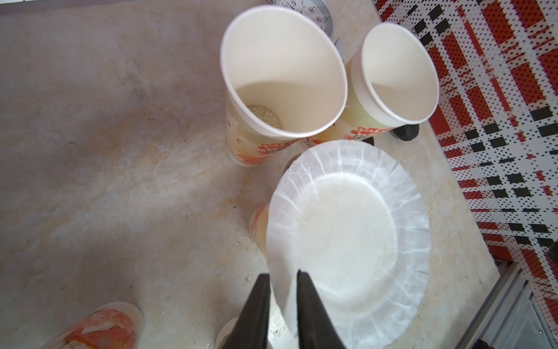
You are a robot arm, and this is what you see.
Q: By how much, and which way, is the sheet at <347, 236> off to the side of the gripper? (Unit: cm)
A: 4.2 centimetres right
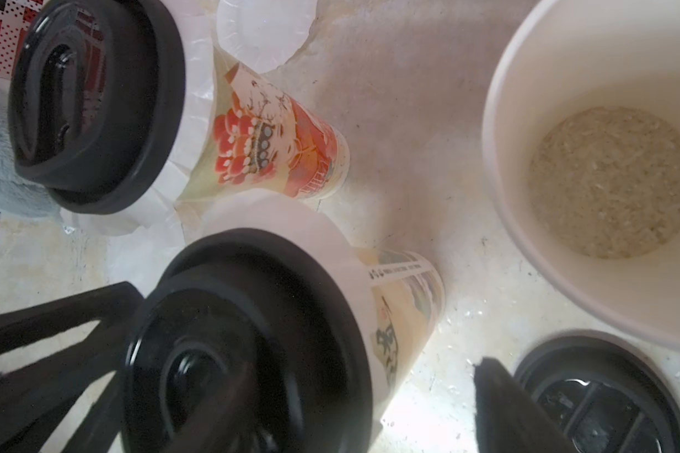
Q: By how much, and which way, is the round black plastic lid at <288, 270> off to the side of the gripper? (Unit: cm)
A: 2.1 centimetres left
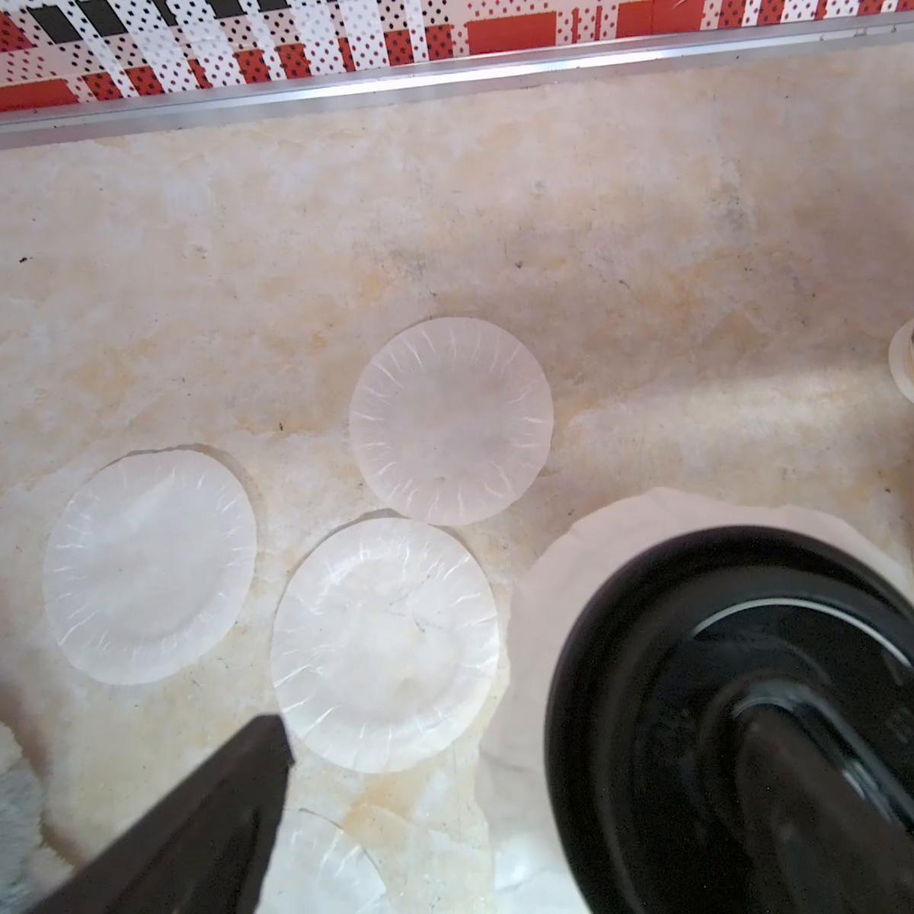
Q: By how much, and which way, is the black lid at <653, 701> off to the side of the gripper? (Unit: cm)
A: 2.7 centimetres right
